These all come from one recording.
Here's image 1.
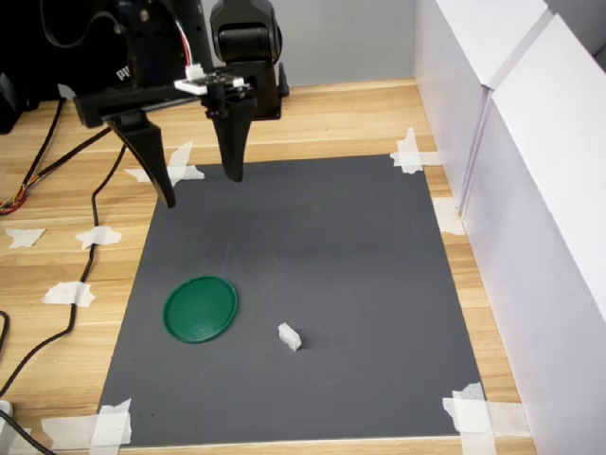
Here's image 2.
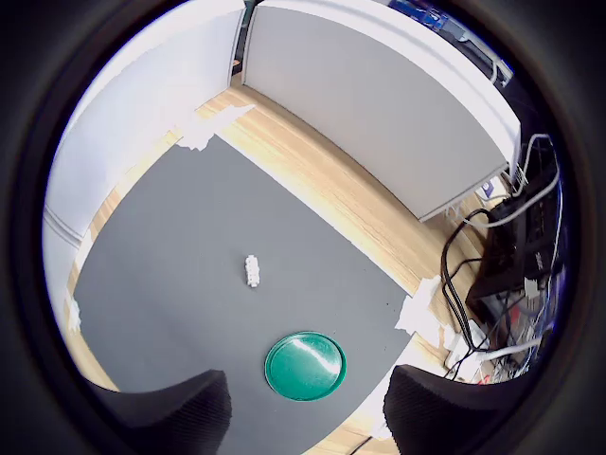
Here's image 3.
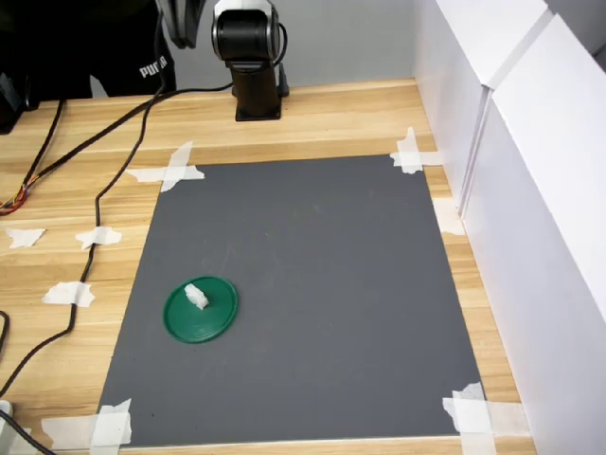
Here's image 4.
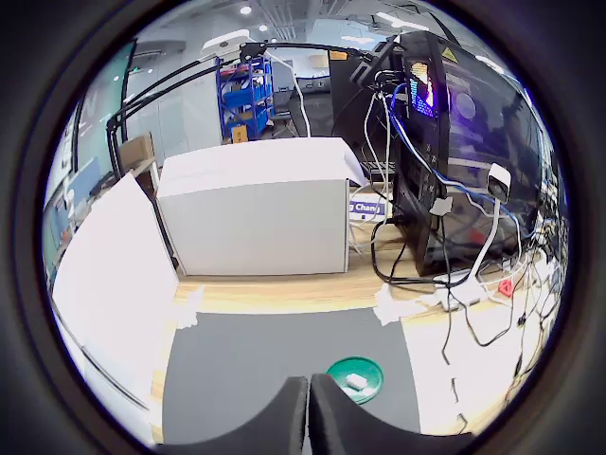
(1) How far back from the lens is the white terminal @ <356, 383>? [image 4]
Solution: 295 millimetres
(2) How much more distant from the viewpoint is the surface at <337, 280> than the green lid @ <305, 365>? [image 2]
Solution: 39 millimetres
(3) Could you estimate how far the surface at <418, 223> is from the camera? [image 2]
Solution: 336 millimetres
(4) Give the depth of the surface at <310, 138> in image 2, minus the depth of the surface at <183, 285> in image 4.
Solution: -165 millimetres
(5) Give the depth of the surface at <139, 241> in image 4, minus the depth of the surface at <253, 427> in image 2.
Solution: 158 millimetres
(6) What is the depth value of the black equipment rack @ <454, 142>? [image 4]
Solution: 318 millimetres
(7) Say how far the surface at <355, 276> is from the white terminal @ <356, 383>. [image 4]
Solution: 237 millimetres
